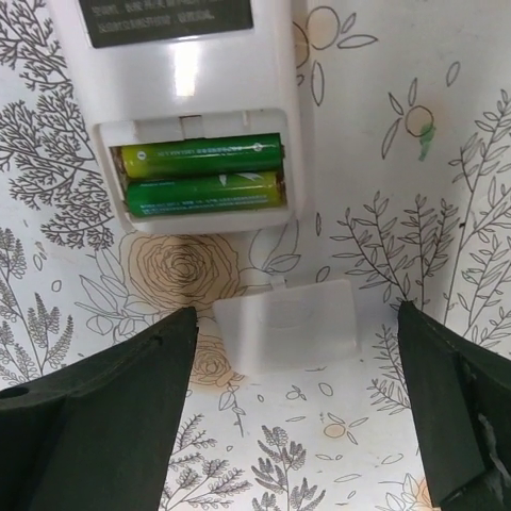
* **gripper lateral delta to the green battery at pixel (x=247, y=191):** left 1.3 centimetres
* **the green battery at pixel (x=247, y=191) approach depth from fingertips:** 0.6 centimetres
